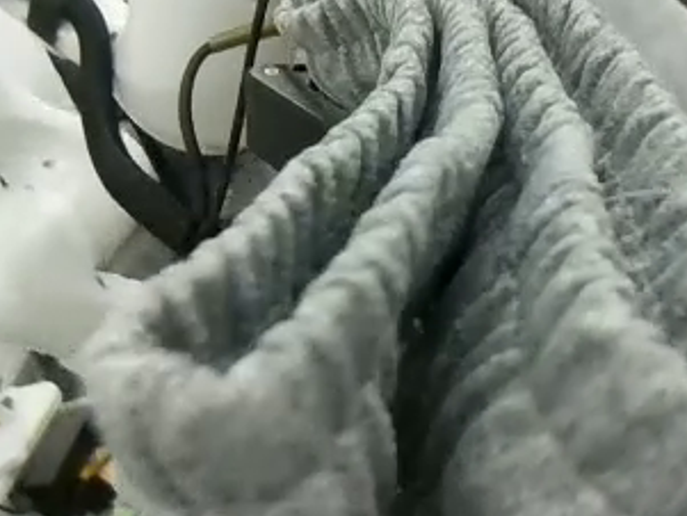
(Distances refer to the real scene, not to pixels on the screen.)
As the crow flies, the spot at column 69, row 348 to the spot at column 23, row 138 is 194mm.
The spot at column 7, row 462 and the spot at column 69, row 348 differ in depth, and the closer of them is the spot at column 69, row 348.
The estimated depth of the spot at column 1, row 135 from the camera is 707mm.
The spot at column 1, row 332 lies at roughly 673mm from the camera.
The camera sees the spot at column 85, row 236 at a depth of 722mm.
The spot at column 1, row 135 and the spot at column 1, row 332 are 177mm apart.
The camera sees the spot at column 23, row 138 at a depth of 716mm.
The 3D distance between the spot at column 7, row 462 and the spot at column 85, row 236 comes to 451mm.
